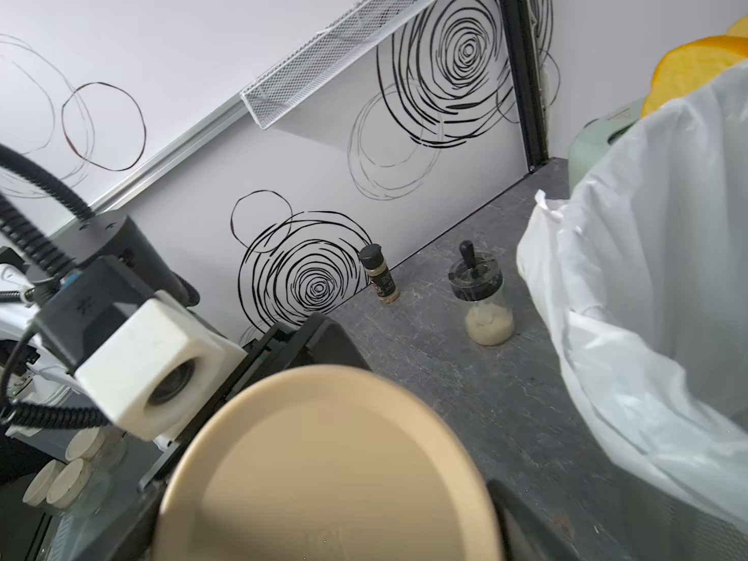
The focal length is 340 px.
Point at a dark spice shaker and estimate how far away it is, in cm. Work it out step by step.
Pixel: (379, 272)
Opposite edges: (366, 245), (389, 302)
Size in the image = sqrt((389 - 366)^2 + (302 - 245)^2) = 61 px
Actual size ≈ 11.2 cm
Depth = focal length * actual size / size in the image = 340 * 11.2 / 61 = 62.4 cm
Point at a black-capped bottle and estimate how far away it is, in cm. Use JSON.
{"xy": [488, 313], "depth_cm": 45.3}
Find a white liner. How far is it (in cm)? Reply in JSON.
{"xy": [693, 264], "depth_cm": 20.7}
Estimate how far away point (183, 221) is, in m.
0.638
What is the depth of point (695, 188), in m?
0.193
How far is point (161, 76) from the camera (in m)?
0.530
